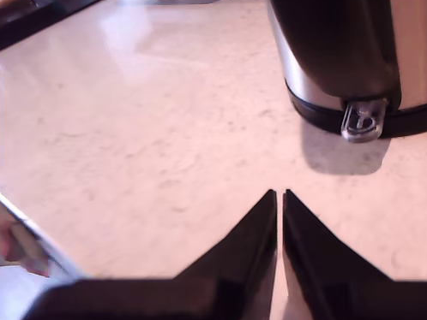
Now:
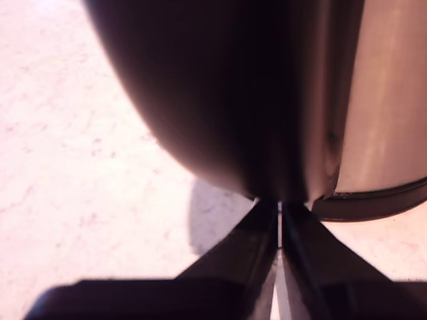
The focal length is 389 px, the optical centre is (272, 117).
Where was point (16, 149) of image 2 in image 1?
[180, 139]
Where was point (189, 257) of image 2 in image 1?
[311, 170]
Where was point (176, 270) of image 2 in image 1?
[305, 178]
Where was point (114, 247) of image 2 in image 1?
[262, 174]
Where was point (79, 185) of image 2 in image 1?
[227, 148]
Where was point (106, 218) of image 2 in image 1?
[251, 161]
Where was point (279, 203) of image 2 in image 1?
[362, 97]
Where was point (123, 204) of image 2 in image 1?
[259, 152]
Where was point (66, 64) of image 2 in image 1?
[191, 86]
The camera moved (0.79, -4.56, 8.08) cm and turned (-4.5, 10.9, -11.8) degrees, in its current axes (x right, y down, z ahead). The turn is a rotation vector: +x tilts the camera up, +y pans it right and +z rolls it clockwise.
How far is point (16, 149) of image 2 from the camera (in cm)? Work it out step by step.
In image 1: (180, 139)
Lens distortion: small
Without the rotation = (180, 139) rotated by (4.5, -10.9, 11.8) degrees = (98, 80)
Parallax in x = 98 - 16 = 82 px
Pixels from centre = 98 - 272 = -174 px
Depth = (focal length * move right - pixels from centre * move ahead) / parallax = (389 * 0.79 - (-174) * 8.08) / 82 = (307.31 - (-1405.92)) / 82 = 1713.23 / 82 = 20.9 cm
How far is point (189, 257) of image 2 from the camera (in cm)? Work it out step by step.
In image 1: (311, 170)
Lens distortion: small
Without the rotation = (311, 170) rotated by (4.5, -10.9, 11.8) degrees = (229, 139)
Parallax in y = 139 - 257 = -118 px
Pixels from centre = 139 - 117 = 22 px
Depth = (focal length * move down - pixels from centre * move ahead) / parallax = (389 * (-4.56) - 22 * 8.08) / (-118) = (-1773.84 - 177.76) / (-118) = -1951.6 / (-118) = 16.5 cm
